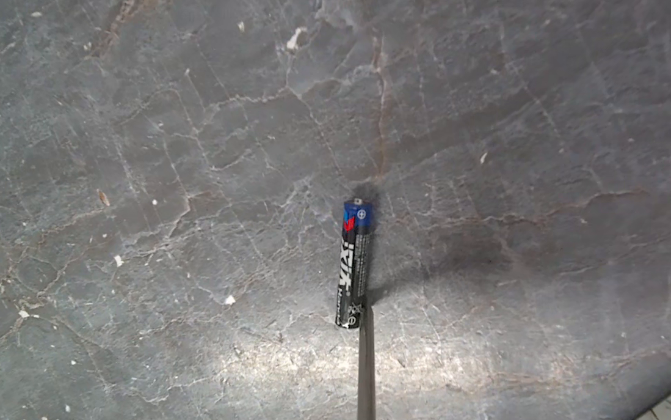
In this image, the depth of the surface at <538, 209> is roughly 12.9 centimeters.
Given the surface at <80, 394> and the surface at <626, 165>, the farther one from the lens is the surface at <80, 394>.
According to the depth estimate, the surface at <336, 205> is 14.9 centimeters from the camera.
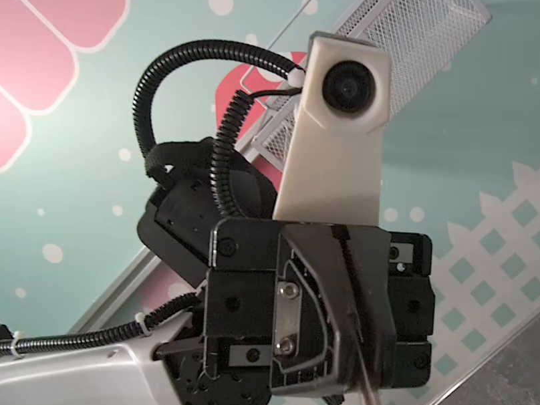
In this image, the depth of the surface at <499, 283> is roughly 60.2 centimeters.
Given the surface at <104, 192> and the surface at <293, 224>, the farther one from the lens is the surface at <104, 192>.
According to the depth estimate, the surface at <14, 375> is 35.7 centimeters from the camera.
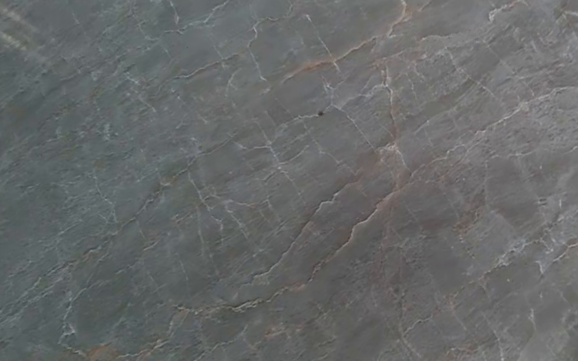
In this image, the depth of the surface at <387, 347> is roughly 21.5 centimeters.
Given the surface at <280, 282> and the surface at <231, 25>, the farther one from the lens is the surface at <231, 25>.
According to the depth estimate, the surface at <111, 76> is 33.4 centimeters from the camera.
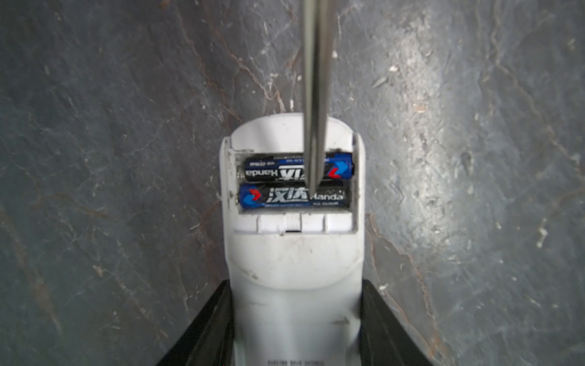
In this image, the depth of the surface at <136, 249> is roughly 10.6 centimeters.
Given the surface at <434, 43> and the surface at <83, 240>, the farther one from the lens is the surface at <83, 240>.
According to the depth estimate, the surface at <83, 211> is 10.6 centimeters from the camera.
